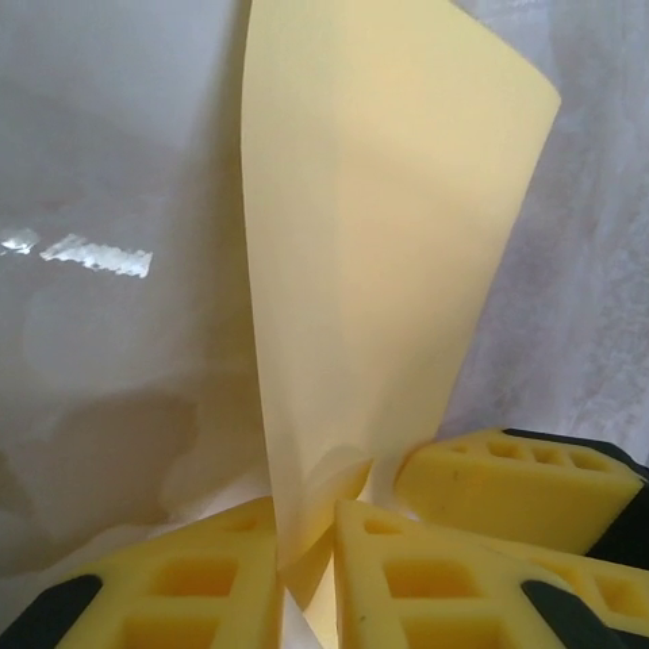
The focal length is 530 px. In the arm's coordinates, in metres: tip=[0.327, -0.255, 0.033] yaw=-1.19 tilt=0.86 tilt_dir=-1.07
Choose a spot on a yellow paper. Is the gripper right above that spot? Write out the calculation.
Yellow paper: pixel (396, 122)
Going straight down, the gripper lands at: (273, 498)
Gap right in the picture ≈ 0.043 m
Gap up in the picture ≈ 0.066 m
Picture right, in the arm's axes = (cos(yaw), sin(yaw)) = (cos(-1.19), sin(-1.19)) = (0.372, -0.928)
Picture up, in the arm's axes = (-sin(yaw), cos(yaw)) = (0.928, 0.372)
Move = gap right * picture right + gap up * picture up = 0.043 * (0.372, -0.928) + 0.066 * (0.928, 0.372) = (0.077, -0.015) m
New position = tip + move = (0.327, -0.255) + (0.077, -0.015) = (0.404, -0.270) m
Distance to move = sqrt(0.077^2 + (-0.015)^2) = 0.078 m
Lined up (within 0.02 m)? 0.078 >= 0.02, so no
